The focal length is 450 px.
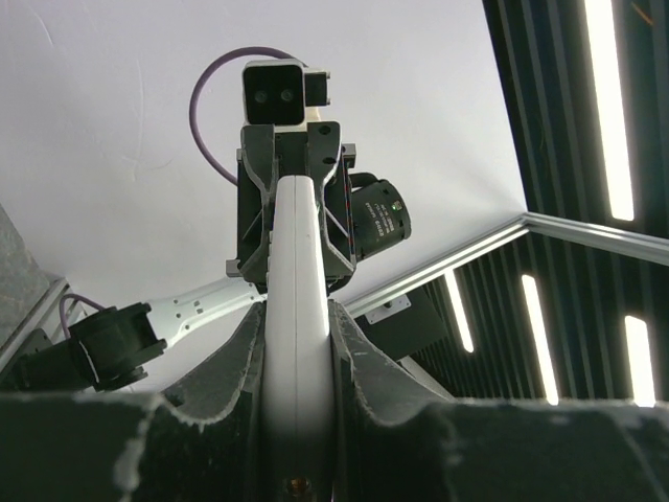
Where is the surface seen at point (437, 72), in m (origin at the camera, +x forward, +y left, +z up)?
(0.894, -0.200, 0.349)

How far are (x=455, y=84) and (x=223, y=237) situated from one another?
1.803ft

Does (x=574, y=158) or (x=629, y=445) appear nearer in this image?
(x=629, y=445)

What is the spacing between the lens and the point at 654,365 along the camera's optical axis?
2.513m

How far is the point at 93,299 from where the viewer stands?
776 millimetres

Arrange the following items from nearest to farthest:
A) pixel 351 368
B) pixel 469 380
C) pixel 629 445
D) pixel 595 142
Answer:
1. pixel 629 445
2. pixel 351 368
3. pixel 595 142
4. pixel 469 380

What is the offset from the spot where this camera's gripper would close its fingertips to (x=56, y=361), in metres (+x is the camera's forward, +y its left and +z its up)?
(0.328, 0.296, -0.103)

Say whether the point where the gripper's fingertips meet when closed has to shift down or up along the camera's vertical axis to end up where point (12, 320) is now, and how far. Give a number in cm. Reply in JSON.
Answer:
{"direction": "down", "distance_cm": 6.7}

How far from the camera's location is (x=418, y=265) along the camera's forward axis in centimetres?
99.4

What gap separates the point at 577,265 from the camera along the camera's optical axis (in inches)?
110.00

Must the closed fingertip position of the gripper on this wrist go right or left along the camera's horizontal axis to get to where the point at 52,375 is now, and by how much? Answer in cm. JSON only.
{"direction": "left", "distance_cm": 29.9}

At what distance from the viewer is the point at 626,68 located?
1.953 m

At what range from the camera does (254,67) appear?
30.1 cm

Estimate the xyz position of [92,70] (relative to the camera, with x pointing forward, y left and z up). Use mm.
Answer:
(693, 388, 289)

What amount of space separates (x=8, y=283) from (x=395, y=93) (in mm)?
719

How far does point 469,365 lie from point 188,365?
4094 millimetres

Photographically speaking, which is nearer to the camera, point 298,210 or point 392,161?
point 298,210

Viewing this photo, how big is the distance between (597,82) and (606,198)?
57.2 cm

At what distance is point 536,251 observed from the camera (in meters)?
3.099

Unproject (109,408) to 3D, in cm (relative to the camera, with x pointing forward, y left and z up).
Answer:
(3.3, 1.7, -1.2)

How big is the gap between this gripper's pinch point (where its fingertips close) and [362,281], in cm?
81.5

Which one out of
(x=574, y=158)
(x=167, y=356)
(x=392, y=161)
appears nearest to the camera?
(x=167, y=356)

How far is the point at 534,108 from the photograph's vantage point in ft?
8.245

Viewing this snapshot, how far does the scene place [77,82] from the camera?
689mm

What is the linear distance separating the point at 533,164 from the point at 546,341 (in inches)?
53.53

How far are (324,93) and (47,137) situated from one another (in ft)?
1.925

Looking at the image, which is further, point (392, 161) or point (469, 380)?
point (469, 380)
